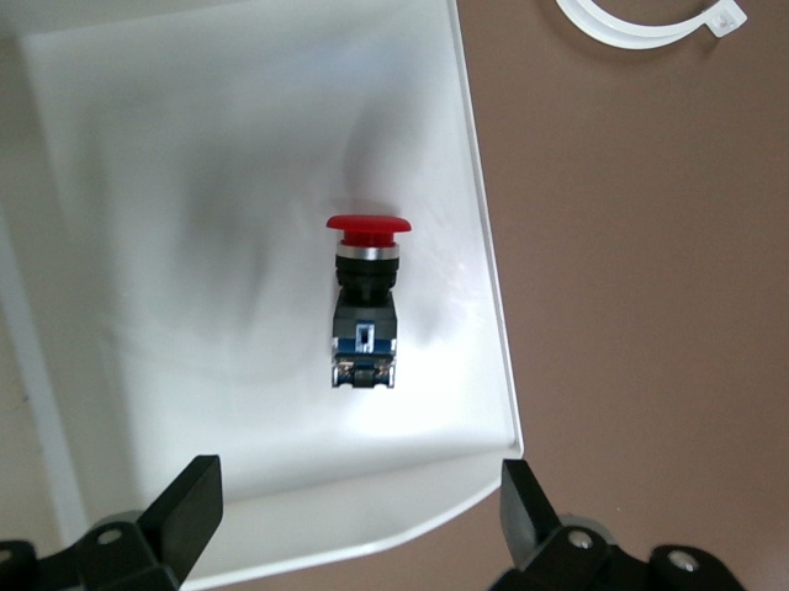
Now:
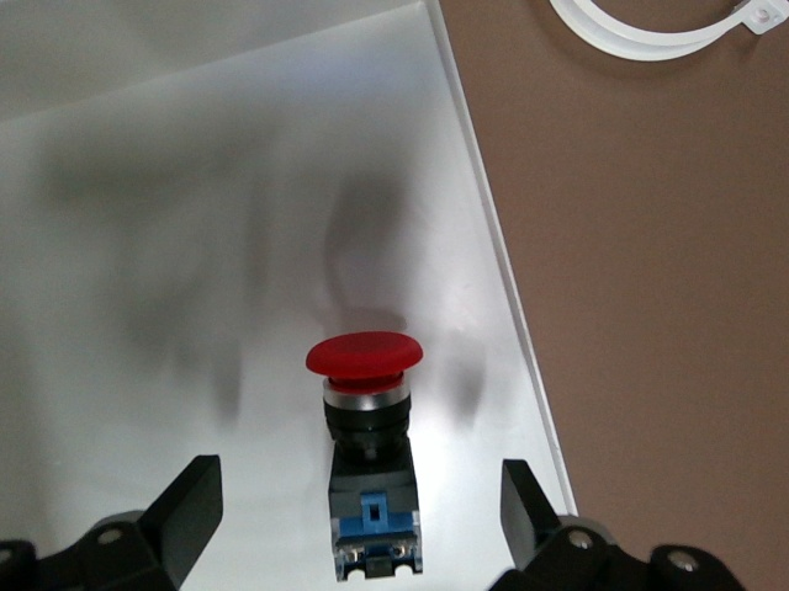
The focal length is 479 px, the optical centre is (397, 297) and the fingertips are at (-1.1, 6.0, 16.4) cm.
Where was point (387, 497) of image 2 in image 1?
[375, 326]
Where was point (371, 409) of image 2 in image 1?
[370, 259]
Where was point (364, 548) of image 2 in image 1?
[354, 363]
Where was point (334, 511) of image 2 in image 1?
[336, 332]
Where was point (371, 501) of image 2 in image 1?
[363, 328]
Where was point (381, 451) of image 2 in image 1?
[374, 293]
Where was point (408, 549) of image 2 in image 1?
[385, 369]
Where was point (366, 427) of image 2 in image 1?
[365, 273]
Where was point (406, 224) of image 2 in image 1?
[407, 139]
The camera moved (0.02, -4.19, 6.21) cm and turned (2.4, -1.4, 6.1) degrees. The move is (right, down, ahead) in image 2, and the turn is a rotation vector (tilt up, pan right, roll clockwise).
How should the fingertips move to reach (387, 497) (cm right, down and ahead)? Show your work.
Match in image 1: (375, 326)
Lens distortion: small
With the camera's turn undone = (375, 326) rotated by (-2.4, 1.4, -6.1) degrees = (391, 348)
Parallax in y = 348 - 497 = -149 px
Pixels from centre = 348 - 297 = 51 px
Depth = (focal length * move down - pixels from centre * move ahead) / parallax = (479 * (-4.19) - 51 * 6.21) / (-149) = (-2007.01 - 316.71) / (-149) = -2323.72 / (-149) = 15.6 cm
Right of the camera = (x - centre x) * depth / focal length = (387 - 397) * 15.6 / 479 = -0.3 cm
Down from the camera = (y - centre y) * depth / focal length = (497 - 297) * 15.6 / 479 = 6.5 cm
Offset = (right, down, depth) - fingertips = (-0.3, 6.5, 15.6) - (-1.1, 6.0, 16.4) = (0.8, 0.5, -0.8) cm
Between the fingers? yes
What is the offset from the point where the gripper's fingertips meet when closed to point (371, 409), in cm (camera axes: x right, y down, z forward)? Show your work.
Match in image 1: (370, 259)
Lens distortion: small
With the camera's turn undone = (370, 259) rotated by (-2.4, 1.4, -6.1) degrees = (379, 282)
Parallax in y = 282 - 409 = -127 px
Pixels from centre = 282 - 297 = -15 px
Depth = (focal length * move down - pixels from centre * move ahead) / parallax = (479 * (-4.19) - (-15) * 6.21) / (-127) = (-2007.01 - (-93.15)) / (-127) = -1913.86 / (-127) = 15.1 cm
Right of the camera = (x - centre x) * depth / focal length = (371 - 397) * 15.1 / 479 = -0.8 cm
Down from the camera = (y - centre y) * depth / focal length = (409 - 297) * 15.1 / 479 = 3.5 cm
Offset = (right, down, depth) - fingertips = (-0.8, 3.5, 15.1) - (-1.1, 6.0, 16.4) = (0.3, -2.5, -1.3) cm
Between the fingers? no
